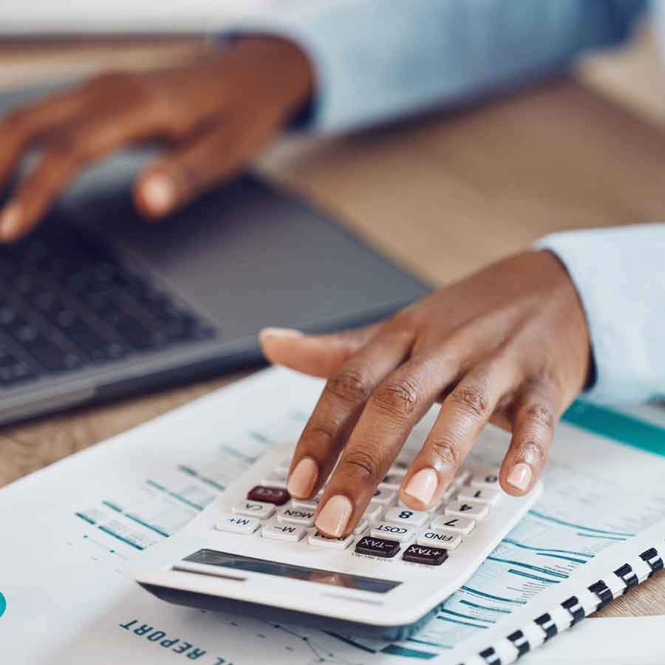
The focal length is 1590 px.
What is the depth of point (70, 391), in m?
0.699
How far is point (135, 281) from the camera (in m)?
0.805
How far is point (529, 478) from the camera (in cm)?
60.1
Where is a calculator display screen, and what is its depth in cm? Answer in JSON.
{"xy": [291, 570], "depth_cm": 56.0}
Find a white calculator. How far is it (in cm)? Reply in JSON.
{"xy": [326, 570], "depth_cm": 56.2}
